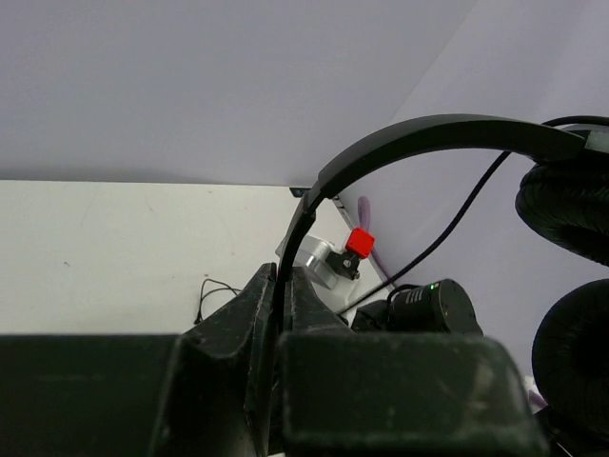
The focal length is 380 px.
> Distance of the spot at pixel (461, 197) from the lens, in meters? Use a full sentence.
Measured from the camera, the spot at pixel (461, 197) is 0.746 meters away.
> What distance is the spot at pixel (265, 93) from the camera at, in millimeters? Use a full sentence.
The distance from the camera to the spot at pixel (265, 93) is 664 millimeters.
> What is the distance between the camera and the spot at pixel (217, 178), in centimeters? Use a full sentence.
The spot at pixel (217, 178) is at a depth of 78.2 centimeters.
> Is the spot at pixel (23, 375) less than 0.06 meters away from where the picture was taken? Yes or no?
yes
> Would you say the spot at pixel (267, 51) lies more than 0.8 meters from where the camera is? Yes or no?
no
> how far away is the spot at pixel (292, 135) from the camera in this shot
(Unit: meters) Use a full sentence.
Measured from the camera, the spot at pixel (292, 135) is 0.775 meters away.
